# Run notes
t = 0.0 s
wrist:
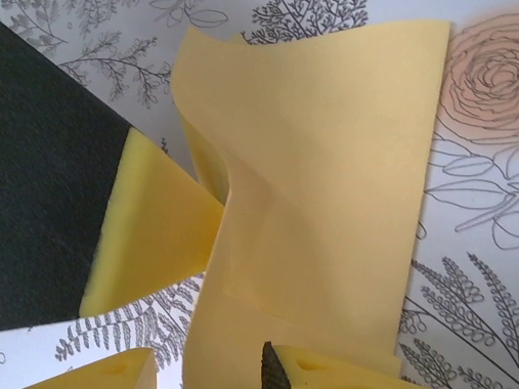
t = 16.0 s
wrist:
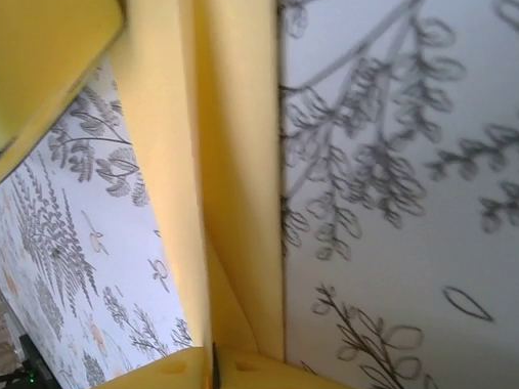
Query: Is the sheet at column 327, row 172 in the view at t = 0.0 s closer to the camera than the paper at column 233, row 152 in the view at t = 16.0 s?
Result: no
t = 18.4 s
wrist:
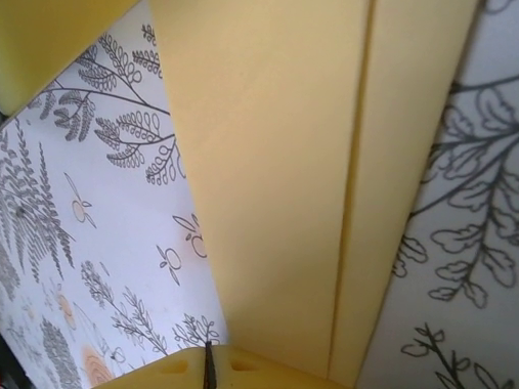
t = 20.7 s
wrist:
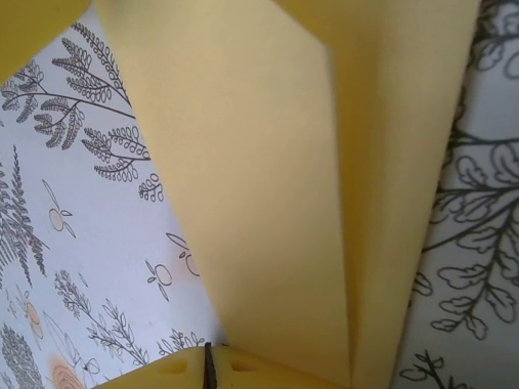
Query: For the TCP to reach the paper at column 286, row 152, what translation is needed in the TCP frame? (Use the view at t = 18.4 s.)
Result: 0.01 m right; 0.05 m up; 0.01 m back
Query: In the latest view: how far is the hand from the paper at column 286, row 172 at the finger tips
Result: 0.05 m
